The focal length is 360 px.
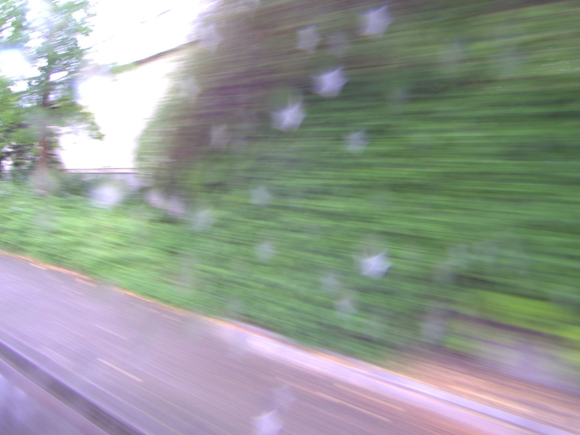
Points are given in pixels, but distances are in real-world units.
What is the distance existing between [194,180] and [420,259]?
3988 mm

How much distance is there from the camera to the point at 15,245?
7234 millimetres

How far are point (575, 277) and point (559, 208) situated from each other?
52 cm

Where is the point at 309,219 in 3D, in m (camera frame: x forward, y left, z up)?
(3.82, -0.21, -0.02)

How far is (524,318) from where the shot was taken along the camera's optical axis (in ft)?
10.4

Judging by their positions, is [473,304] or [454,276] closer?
[473,304]

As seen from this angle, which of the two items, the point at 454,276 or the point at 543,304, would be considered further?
the point at 454,276

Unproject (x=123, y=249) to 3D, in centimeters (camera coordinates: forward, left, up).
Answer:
(676, 320, -58)

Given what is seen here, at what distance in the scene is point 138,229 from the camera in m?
7.16

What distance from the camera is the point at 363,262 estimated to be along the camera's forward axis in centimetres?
349

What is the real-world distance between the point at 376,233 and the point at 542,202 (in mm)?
1310

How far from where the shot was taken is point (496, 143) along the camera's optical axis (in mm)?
2929

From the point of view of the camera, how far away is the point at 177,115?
13.7ft

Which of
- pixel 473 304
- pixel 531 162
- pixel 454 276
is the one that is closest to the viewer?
pixel 531 162

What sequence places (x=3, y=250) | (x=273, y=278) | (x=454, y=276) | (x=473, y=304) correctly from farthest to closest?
1. (x=3, y=250)
2. (x=273, y=278)
3. (x=454, y=276)
4. (x=473, y=304)

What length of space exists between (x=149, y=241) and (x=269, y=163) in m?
3.99

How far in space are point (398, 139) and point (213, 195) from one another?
282 cm

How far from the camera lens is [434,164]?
10.6ft

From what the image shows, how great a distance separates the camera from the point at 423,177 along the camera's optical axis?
3.33 metres

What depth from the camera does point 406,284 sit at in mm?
3355

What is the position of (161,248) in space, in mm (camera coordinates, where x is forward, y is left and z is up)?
(6369, 2321, -546)

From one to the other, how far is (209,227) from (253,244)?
1025mm

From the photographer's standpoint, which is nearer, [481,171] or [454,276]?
[481,171]
